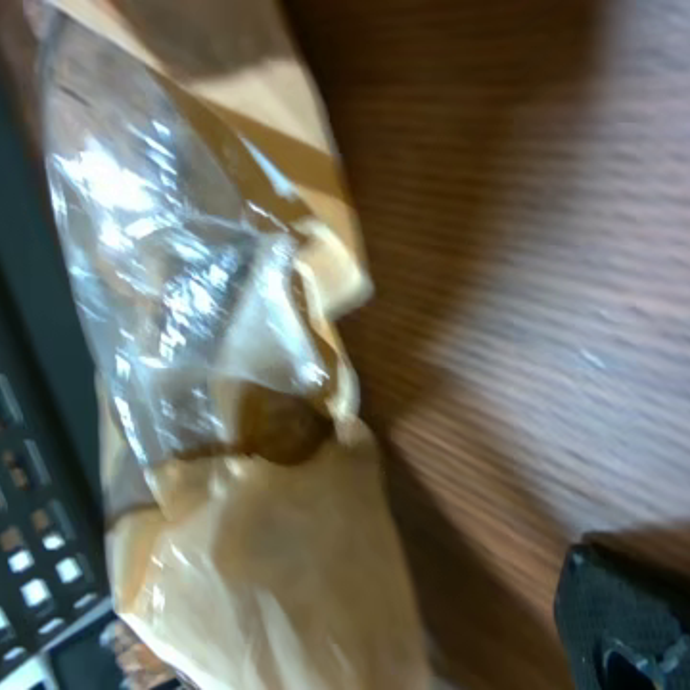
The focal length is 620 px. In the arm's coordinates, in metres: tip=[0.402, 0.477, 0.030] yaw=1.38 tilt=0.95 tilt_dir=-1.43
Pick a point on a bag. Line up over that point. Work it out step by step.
Bag: pixel (230, 384)
Where the gripper would land: (437, 452)
Offset right in the picture ≈ -0.027 m
Offset up in the picture ≈ 0.010 m
Picture right, in the arm's axes = (cos(yaw), sin(yaw)) = (cos(1.38), sin(1.38)) = (0.190, 0.982)
Picture up, in the arm's axes = (-sin(yaw), cos(yaw)) = (-0.982, 0.190)
Move = offset right · picture right + offset up · picture up = -0.027 · (0.190, 0.982) + 0.010 · (-0.982, 0.190) = (-0.015, -0.025) m
New position = tip + move = (0.402, 0.477) + (-0.015, -0.025) = (0.387, 0.452) m
Distance to move = √((-0.015)² + (-0.025)²) = 0.029 m
Lined up before the move (within 0.02 m)? 0.029 ≥ 0.02, so no
